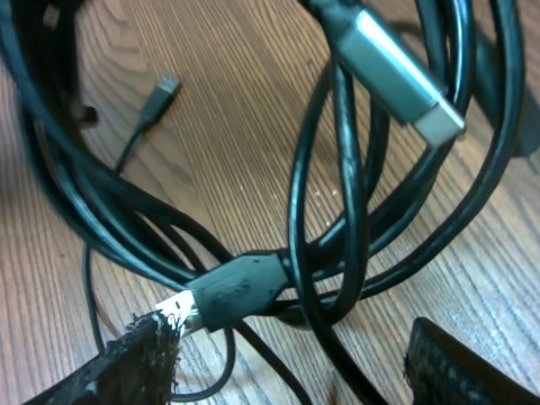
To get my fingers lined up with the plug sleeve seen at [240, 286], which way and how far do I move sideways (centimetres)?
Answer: Close to 1.5 cm to the left.
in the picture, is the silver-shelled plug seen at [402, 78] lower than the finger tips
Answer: No.
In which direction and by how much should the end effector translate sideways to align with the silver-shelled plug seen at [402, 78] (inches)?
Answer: Should be 0.8 in to the right.
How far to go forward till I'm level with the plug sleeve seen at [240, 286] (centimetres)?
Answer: Close to 0.6 cm.
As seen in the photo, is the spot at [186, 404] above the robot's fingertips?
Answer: No.
